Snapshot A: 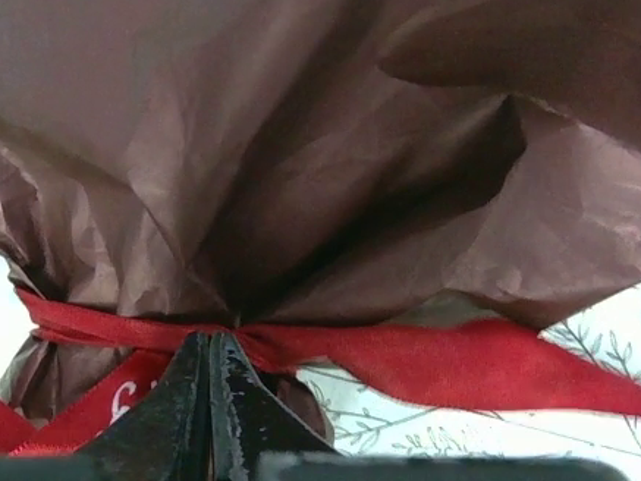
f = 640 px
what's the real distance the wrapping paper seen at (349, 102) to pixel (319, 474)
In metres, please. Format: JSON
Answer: {"result_m": 0.104}
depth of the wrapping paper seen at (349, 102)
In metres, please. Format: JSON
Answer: {"result_m": 0.128}
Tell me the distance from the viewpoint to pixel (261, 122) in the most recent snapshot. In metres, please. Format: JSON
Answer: {"result_m": 0.121}
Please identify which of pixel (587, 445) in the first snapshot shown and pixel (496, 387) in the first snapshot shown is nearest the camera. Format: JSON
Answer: {"result": "pixel (496, 387) in the first snapshot shown"}
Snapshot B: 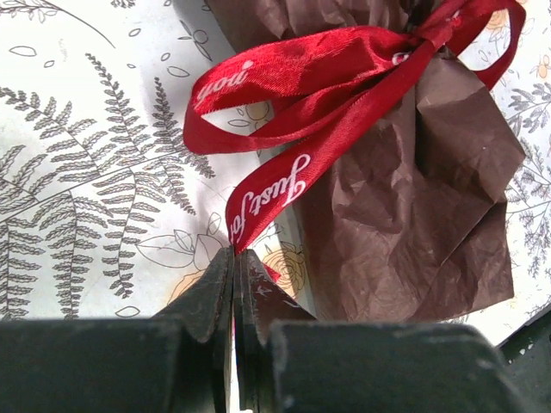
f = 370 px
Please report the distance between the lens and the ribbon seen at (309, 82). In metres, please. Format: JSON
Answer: {"result_m": 0.144}
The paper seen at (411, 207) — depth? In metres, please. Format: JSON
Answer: {"result_m": 0.180}
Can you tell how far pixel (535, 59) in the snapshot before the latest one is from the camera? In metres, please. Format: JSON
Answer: {"result_m": 0.126}
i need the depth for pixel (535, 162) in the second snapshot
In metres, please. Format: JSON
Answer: {"result_m": 0.301}
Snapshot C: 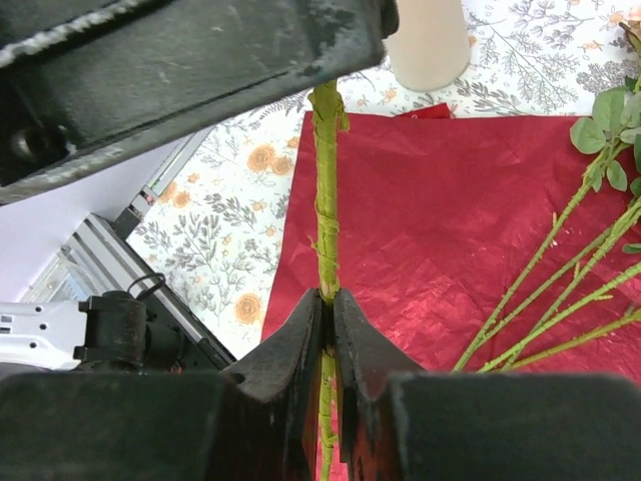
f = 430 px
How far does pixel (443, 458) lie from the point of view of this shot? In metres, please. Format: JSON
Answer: {"result_m": 0.029}
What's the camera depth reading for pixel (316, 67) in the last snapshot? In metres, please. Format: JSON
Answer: {"result_m": 0.077}
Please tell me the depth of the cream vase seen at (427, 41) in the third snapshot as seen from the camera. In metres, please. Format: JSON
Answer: {"result_m": 0.483}
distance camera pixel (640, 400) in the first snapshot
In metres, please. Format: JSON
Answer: {"result_m": 0.175}
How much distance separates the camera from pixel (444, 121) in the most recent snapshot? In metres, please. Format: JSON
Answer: {"result_m": 0.527}
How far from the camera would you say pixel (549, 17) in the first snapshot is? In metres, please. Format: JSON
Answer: {"result_m": 0.117}
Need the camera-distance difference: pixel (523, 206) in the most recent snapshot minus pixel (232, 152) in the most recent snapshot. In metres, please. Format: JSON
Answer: {"result_m": -0.201}
